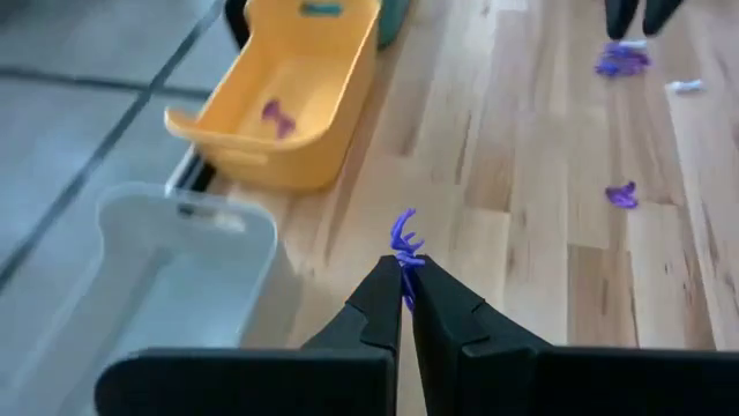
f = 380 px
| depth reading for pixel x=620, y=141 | 33 centimetres. |
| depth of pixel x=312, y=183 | 32 centimetres. |
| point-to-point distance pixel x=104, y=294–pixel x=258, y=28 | 29 centimetres. |
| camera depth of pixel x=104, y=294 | 27 centimetres. |
